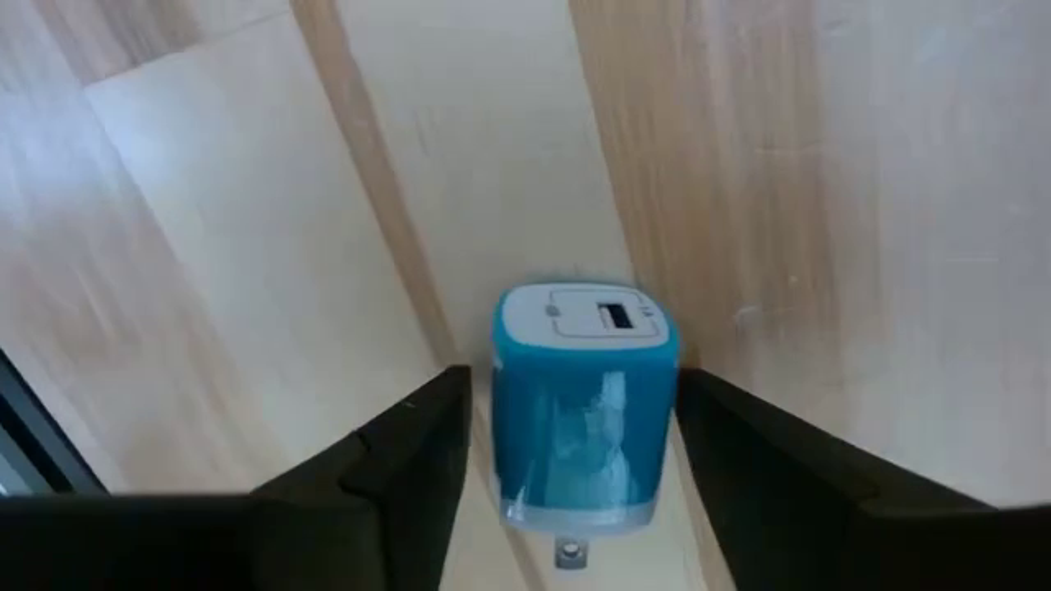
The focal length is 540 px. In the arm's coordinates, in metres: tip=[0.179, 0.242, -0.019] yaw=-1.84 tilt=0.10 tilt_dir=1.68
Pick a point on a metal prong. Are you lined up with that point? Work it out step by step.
Metal prong: pixel (567, 552)
Going straight down, the gripper lands at: (578, 390)
Gap right in the picture: about -0.001 m
Gap up in the picture: about -0.013 m
Picture right, in the arm's axes = (cos(yaw), sin(yaw)) = (cos(-1.84), sin(-1.84)) = (-0.266, -0.964)
Picture up, in the arm's axes = (-sin(yaw), cos(yaw)) = (0.964, -0.266)
Move = gap right * picture right + gap up * picture up = -0.001 * (-0.266, -0.964) + (-0.013) * (0.964, -0.266) = (-0.012, 0.004) m
Goal = tip + move = (0.179, 0.242) + (-0.012, 0.004) = (0.167, 0.246) m
Length of the move = sqrt((-0.012)^2 + 0.004^2) = 0.013 m
Lined up (within 0.02 m)? 0.013 < 0.02, so yes
